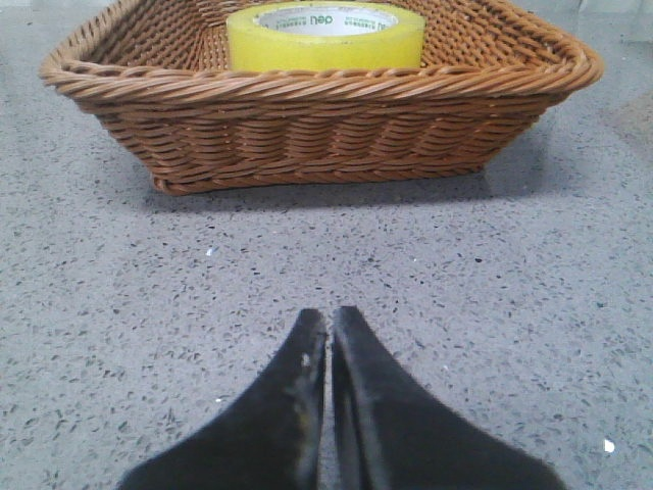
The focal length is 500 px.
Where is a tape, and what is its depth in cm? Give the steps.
Location: (266, 46)
Edges: (228, 37), (423, 33)
Size in pixels = √((423 − 228)² + (37 − 33)²) = 195 px
True size ≈ 10.4 cm
Depth = focal length × true size / size in pixels = 500 × 10.4 / 195 = 26.7 cm
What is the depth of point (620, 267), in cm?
21.0
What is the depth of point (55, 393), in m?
0.158
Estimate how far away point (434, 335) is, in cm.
17.9
